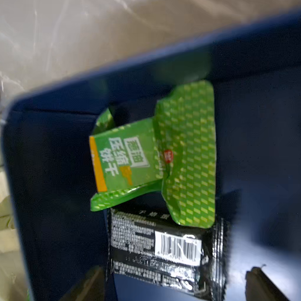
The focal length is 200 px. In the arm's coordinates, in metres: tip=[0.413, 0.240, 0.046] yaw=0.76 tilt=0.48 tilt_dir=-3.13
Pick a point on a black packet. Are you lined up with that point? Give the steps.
Black packet: pixel (167, 255)
Going straight down, the gripper lands at: (182, 254)
Offset right in the picture ~ -0.008 m
Offset up in the picture ~ -0.002 m
Picture right, in the arm's axes = (cos(yaw), sin(yaw)) = (cos(0.76), sin(0.76)) = (0.725, 0.689)
Picture up, in the arm's axes = (-sin(yaw), cos(yaw)) = (-0.689, 0.725)
Move = offset right * picture right + offset up * picture up = -0.008 * (0.725, 0.689) + (-0.002) * (-0.689, 0.725) = (-0.004, -0.007) m
New position = tip + move = (0.413, 0.240) + (-0.004, -0.007) = (0.409, 0.233) m
Length of the move = sqrt((-0.004)**2 + (-0.007)**2) = 0.008 m
Lined up (within 0.02 m)? 0.008 < 0.02, so yes
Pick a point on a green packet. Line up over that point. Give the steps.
Green packet: pixel (127, 166)
Going straight down, the gripper lands at: (182, 254)
Offset right in the picture ~ -0.029 m
Offset up in the picture ~ 0.047 m
Picture right, in the arm's axes = (cos(yaw), sin(yaw)) = (cos(0.76), sin(0.76)) = (0.725, 0.689)
Picture up, in the arm's axes = (-sin(yaw), cos(yaw)) = (-0.689, 0.725)
Move = offset right * picture right + offset up * picture up = -0.029 * (0.725, 0.689) + 0.047 * (-0.689, 0.725) = (-0.053, 0.014) m
New position = tip + move = (0.413, 0.240) + (-0.053, 0.014) = (0.360, 0.254) m
Length of the move = sqrt((-0.053)**2 + 0.014**2) = 0.055 m
Lined up already (within 0.02 m)? 0.055 >= 0.02, so no
